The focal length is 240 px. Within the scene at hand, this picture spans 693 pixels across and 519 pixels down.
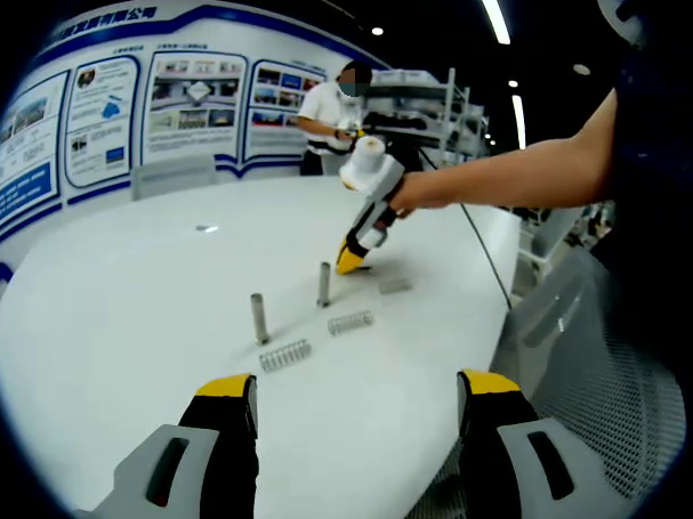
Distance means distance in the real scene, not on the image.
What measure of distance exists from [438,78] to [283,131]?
308.4 centimetres

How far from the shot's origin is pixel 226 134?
6.131 ft

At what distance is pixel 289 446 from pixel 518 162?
1.246 ft

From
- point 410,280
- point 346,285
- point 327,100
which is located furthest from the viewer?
point 327,100

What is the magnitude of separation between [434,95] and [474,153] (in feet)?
4.007

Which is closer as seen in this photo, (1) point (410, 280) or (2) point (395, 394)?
(2) point (395, 394)

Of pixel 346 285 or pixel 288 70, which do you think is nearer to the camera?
pixel 346 285

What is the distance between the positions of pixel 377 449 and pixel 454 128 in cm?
305.4

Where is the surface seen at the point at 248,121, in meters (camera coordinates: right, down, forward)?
(-0.975, -1.365, 1.969)

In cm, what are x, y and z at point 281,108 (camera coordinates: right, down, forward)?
(-70.2, -160.9, 215.8)

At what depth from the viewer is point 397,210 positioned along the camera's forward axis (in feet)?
1.037

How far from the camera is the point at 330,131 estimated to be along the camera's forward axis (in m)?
1.387

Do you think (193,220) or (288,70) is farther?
(288,70)

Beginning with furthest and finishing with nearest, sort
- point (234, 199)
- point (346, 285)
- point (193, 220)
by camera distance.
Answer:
point (234, 199) → point (193, 220) → point (346, 285)

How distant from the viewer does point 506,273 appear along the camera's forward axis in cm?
47.0

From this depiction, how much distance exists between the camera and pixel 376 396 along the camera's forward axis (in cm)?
19.4

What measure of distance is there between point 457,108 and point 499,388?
3.242 m

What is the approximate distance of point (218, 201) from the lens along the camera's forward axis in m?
0.721

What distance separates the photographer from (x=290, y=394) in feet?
0.613

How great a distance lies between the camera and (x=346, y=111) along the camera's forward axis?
1448 mm

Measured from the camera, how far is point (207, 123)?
167.1 cm

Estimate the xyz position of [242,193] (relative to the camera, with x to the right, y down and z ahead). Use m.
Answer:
(-0.403, -0.257, 0.853)

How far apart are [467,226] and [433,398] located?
74.2 centimetres
